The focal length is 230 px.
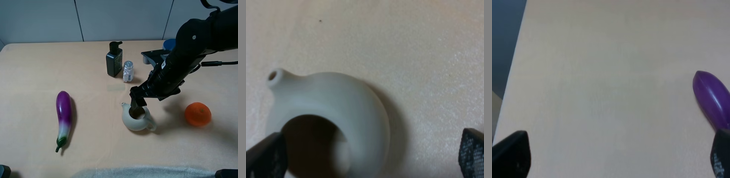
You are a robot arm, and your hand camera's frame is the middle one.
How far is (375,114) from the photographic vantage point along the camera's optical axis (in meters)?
0.141

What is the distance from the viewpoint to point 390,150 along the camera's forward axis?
192 mm

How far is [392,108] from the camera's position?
0.184m

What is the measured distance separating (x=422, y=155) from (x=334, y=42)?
117 millimetres

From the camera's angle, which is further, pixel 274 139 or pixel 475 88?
pixel 475 88

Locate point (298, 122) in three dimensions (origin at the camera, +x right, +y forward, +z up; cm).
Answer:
(-4.3, 14.5, -2.1)

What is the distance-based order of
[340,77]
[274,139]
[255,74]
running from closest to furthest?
[274,139], [340,77], [255,74]

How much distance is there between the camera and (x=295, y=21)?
0.603 ft

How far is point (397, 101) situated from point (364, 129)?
0.187 feet

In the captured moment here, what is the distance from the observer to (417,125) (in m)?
0.183

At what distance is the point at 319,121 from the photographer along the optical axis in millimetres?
166

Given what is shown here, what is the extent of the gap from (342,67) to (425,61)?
0.213 feet

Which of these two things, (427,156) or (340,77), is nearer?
(340,77)

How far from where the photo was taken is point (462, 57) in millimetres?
166

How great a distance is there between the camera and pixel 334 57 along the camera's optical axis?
184mm

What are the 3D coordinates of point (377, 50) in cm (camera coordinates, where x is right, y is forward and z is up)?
(0.9, 17.6, 3.0)

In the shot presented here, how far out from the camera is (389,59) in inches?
6.94

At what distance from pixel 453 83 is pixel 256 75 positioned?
0.164m

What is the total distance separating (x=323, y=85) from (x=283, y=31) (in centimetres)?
8.1

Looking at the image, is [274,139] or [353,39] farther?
[353,39]

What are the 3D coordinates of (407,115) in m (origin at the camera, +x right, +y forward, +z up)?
(0.034, 0.183, -0.021)

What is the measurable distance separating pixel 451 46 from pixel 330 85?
0.094 m

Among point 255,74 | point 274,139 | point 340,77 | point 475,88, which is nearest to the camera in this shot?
point 274,139
